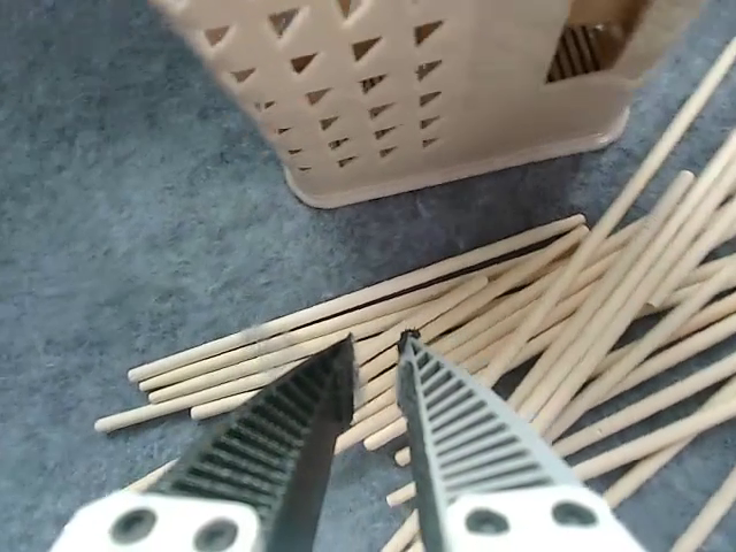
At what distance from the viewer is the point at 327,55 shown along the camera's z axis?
0.126 meters

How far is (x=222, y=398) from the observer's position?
20.5 cm

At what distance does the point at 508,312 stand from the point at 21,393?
0.205 m

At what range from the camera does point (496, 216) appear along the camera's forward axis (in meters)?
0.211

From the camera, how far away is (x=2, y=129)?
0.830ft

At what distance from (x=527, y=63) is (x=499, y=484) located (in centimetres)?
11.5

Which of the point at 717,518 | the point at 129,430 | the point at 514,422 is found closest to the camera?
the point at 514,422

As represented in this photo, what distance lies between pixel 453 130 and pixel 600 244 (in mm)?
69

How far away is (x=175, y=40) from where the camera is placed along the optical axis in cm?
25.1

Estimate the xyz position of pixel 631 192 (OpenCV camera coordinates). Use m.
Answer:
(0.099, -0.031, 0.195)

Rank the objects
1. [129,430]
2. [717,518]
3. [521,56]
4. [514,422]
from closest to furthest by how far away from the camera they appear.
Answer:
[514,422]
[521,56]
[717,518]
[129,430]

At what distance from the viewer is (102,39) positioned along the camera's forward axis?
25.7 centimetres

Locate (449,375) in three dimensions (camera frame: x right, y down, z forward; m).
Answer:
(0.018, 0.023, 0.116)

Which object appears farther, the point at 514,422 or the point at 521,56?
the point at 521,56

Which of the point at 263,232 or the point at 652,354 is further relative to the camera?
the point at 263,232

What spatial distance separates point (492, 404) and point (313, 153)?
109mm

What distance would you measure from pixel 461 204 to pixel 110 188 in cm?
15.8

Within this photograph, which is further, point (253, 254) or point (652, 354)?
point (253, 254)

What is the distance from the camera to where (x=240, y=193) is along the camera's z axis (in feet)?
0.750

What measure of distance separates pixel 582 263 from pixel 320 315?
0.331ft

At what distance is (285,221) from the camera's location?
223 mm

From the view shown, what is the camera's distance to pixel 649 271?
0.614 feet

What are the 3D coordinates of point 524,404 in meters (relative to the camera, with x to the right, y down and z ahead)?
(0.056, 0.046, 0.184)
